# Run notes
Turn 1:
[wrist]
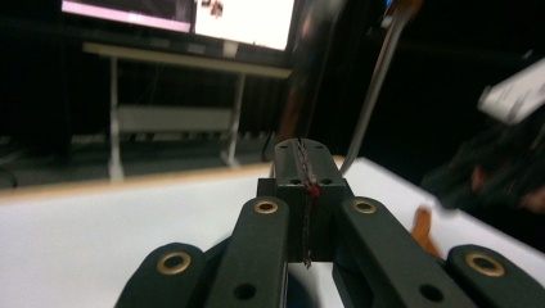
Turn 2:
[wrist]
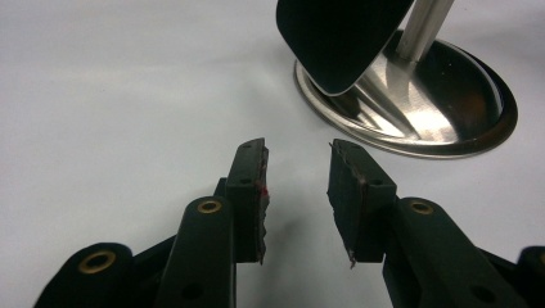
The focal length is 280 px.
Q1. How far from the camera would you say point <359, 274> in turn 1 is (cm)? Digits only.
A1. 7.0

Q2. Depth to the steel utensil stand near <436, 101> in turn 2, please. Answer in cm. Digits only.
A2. 17.0

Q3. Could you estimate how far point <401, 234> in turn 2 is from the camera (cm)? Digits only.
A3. 6.4

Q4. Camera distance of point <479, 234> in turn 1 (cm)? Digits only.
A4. 51.2

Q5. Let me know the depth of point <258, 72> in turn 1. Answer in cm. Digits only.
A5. 160.6

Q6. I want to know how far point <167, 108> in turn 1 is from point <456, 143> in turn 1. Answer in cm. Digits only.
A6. 149.8

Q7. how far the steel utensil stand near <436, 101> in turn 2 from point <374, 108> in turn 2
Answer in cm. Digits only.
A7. 4.0

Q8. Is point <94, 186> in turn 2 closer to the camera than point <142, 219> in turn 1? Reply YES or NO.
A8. YES

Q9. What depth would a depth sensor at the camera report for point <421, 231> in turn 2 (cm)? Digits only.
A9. 6.0

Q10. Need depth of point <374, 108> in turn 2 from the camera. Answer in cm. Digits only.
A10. 16.6

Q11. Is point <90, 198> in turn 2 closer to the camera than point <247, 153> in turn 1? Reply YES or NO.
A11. YES

